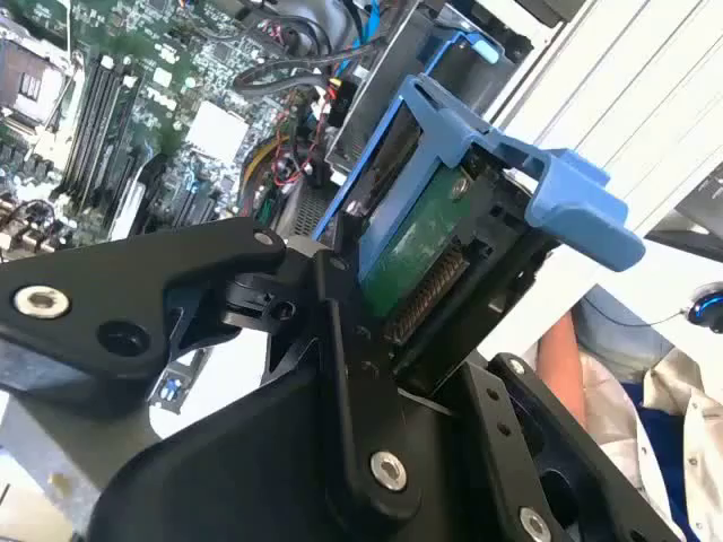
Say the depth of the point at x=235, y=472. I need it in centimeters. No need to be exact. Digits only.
6
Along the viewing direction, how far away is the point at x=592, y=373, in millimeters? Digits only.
846
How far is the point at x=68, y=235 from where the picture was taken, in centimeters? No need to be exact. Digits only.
46
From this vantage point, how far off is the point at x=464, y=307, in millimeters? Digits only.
95
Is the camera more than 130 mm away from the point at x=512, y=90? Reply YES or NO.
YES
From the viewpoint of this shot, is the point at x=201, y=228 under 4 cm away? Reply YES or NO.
NO
